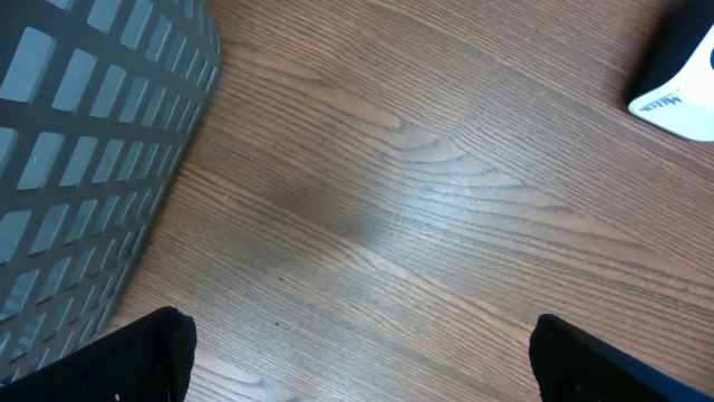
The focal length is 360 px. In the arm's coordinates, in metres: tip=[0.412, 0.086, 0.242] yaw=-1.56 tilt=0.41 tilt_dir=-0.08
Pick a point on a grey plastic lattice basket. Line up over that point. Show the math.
Grey plastic lattice basket: pixel (109, 61)
Going straight down, the gripper lands at: (347, 224)
Offset right in the picture ≈ -0.112 m
Offset up in the picture ≈ 0.094 m
Picture right, in the arm's axes = (cos(yaw), sin(yaw)) = (cos(-1.56), sin(-1.56)) = (0.011, -1.000)
Picture up, in the arm's axes = (-sin(yaw), cos(yaw)) = (1.000, 0.011)
Move = offset right * picture right + offset up * picture up = -0.112 * (0.011, -1.000) + 0.094 * (1.000, 0.011) = (0.093, 0.113) m
Goal = tip + move = (0.412, 0.086) + (0.093, 0.113) = (0.505, 0.199) m
Distance to move = sqrt(0.093^2 + 0.113^2) = 0.146 m
Lined up to begin with (within 0.02 m)? 0.146 >= 0.02, so no
